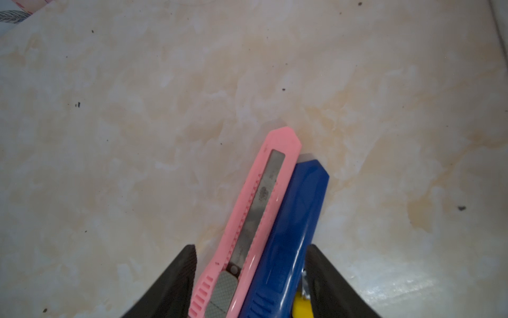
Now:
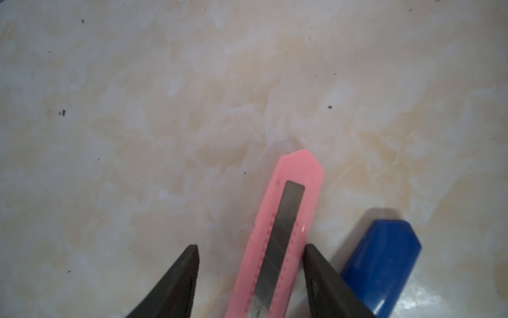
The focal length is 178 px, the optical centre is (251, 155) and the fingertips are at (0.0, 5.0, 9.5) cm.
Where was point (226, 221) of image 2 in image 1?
[208, 182]
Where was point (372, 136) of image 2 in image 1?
[315, 110]
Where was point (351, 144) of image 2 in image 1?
[300, 117]
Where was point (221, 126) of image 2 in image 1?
[202, 108]
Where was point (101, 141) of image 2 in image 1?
[109, 125]
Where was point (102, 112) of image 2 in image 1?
[109, 102]
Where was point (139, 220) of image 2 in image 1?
[140, 186]
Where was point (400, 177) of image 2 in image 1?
[337, 140]
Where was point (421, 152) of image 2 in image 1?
[352, 120]
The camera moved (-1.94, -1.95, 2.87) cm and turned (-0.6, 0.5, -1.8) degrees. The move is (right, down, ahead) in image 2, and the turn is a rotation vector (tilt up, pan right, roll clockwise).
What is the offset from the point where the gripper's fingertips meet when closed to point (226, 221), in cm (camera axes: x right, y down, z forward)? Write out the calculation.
In image 1: (208, 182)
Lens distortion: small
With the camera's turn undone = (208, 182) rotated by (0.6, -0.5, 1.8) degrees = (206, 179)
Disparity in y = 179 - 221 = -42 px
Pixels from centre = 179 - 155 = 24 px
Depth = (focal length · move down - pixels from centre · move ahead) / disparity = (178 · (-1.95) - 24 · 2.87) / (-42) = (-347.1 - 68.88) / (-42) = -415.98 / (-42) = 9.9 cm
Right of the camera ≈ -1.4 cm
Down from the camera ≈ 3.5 cm
Offset = (right, down, depth) - fingertips = (-1.4, 3.5, 9.9) - (0.0, 5.0, 9.5) = (-1.4, -1.5, 0.4) cm
Between the fingers? maybe
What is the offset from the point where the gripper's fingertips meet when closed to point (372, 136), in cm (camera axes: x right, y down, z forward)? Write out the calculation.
In image 1: (315, 110)
Lens distortion: small
With the camera's turn undone = (315, 110) rotated by (0.6, -0.5, 1.8) degrees = (315, 110)
Disparity in x = 315 - 372 = -57 px
Pixels from centre = 315 - 251 = 64 px
Depth = (focal length · move right - pixels from centre · move ahead) / disparity = (178 · (-1.94) - 64 · 2.87) / (-57) = (-345.32 - 183.68) / (-57) = -529 / (-57) = 9.3 cm
Right of the camera = (x - centre x) · depth / focal length = (372 - 251) · 9.3 / 178 = 6.3 cm
Down from the camera = (y - centre y) · depth / focal length = (136 - 155) · 9.3 / 178 = -1.0 cm
Offset = (right, down, depth) - fingertips = (6.3, -1.0, 9.3) - (0.0, 5.0, 9.5) = (6.3, -6.0, -0.2) cm
Between the fingers? no
